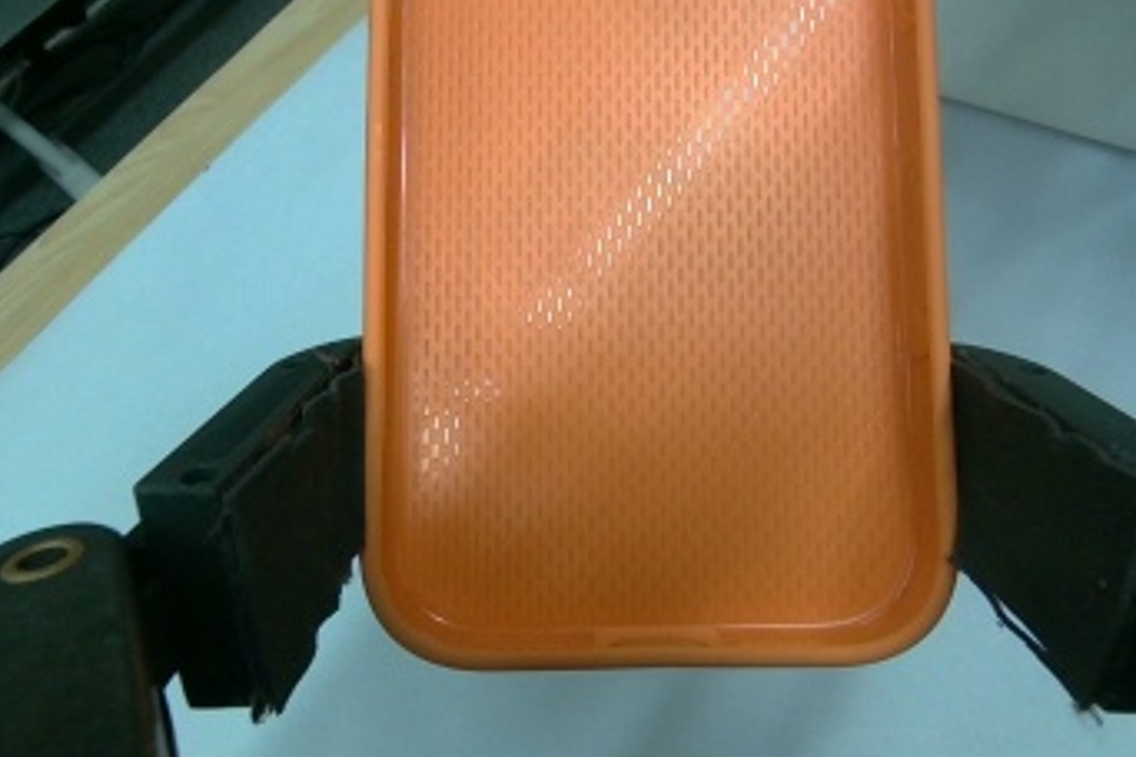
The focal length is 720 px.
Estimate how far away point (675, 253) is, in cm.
9.3
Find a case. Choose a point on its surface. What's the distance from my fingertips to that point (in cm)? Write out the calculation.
Where the fingertips would meet: pixel (646, 406), depth ≈ 11.4 cm
Case: pixel (652, 293), depth ≈ 9.3 cm
Ahead = object depth − fingertip depth = 9.3 − 11.4 = -2.1 cm
Right of the fingertips ≈ -0.1 cm
Down from the fingertips ≈ -1.6 cm
Straight-line distance = √(ahead² + right² + down²) = √((-2.1)² + (-0.1)² + (-1.6)²) = 2.6 cm
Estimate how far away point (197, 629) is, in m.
0.062
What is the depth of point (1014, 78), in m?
0.236
